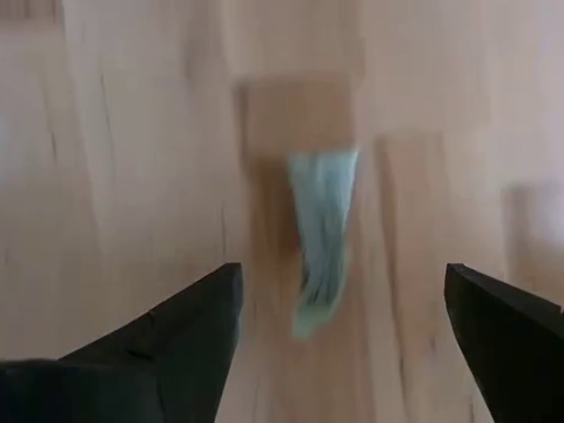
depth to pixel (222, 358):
8.9 centimetres.
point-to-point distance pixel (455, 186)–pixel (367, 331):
5.9 centimetres.
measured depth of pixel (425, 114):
12.6 centimetres.
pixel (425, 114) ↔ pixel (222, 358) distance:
10.0 centimetres.
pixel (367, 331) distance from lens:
12.5 centimetres.
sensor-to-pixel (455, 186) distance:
12.8 centimetres.
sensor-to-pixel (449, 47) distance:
12.7 centimetres.
